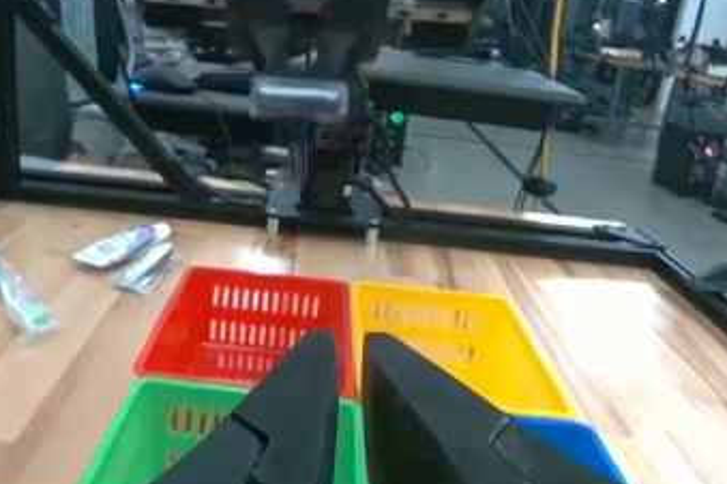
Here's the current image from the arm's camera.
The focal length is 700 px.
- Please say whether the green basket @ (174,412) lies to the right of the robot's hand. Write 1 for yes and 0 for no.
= 0
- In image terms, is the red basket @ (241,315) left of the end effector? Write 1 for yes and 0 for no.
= 1
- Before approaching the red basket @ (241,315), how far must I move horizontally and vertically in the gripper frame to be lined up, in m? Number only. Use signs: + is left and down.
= [0.051, 0.168]
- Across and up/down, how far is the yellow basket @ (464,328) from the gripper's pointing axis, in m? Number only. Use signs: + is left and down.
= [-0.105, 0.177]
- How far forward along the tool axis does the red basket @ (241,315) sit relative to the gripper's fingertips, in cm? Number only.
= 34.4
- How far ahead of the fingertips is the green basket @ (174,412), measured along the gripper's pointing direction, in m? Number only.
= 0.195
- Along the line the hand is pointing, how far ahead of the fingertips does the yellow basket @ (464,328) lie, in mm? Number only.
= 341
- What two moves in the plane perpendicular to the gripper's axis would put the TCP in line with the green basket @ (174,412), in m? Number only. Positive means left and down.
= [0.072, 0.146]
